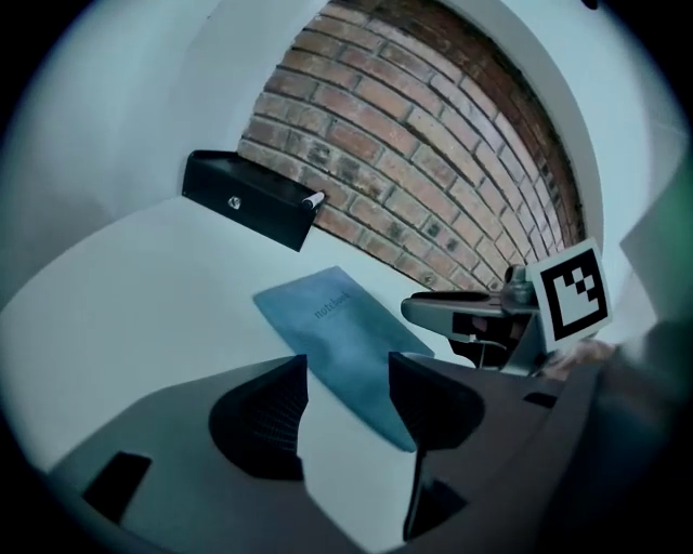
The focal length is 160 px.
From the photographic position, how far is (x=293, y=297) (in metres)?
0.186

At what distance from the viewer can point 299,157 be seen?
0.296 metres

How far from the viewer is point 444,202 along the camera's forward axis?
348mm

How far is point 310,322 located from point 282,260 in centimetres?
10.5

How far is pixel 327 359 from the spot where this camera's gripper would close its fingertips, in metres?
0.055

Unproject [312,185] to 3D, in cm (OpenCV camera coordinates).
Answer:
(-7.9, -19.5, 32.9)

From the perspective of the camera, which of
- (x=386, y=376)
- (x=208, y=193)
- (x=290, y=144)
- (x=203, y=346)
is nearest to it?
(x=203, y=346)

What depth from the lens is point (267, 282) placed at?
180mm

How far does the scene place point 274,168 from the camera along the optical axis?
305 millimetres

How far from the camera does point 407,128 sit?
0.866 ft

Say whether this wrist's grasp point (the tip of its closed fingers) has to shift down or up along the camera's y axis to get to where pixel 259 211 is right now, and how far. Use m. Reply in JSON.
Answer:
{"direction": "up", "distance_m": 0.148}

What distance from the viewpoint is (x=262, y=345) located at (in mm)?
126

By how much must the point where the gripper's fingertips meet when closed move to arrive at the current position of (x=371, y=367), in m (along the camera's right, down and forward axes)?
(0.018, 0.048, 0.055)

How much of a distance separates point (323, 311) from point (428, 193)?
0.350m

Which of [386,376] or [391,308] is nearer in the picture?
[386,376]

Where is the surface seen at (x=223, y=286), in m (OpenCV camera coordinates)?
(-0.126, 0.012, 0.143)

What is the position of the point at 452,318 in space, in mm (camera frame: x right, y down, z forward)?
(96, 41, 135)

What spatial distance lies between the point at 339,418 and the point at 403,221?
39.0 centimetres

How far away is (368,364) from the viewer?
16.6 cm

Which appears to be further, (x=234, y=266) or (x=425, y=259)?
(x=425, y=259)

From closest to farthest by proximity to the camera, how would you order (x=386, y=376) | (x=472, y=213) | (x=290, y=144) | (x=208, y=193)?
(x=386, y=376) → (x=208, y=193) → (x=290, y=144) → (x=472, y=213)

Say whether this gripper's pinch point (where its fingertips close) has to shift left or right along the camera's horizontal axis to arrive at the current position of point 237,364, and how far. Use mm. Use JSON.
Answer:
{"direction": "left", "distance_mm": 93}

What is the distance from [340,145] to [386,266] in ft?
0.998

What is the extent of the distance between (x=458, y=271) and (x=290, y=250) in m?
0.478

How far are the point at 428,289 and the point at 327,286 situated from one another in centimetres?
37.7

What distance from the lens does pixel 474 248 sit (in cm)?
41.2

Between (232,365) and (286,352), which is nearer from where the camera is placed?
(232,365)
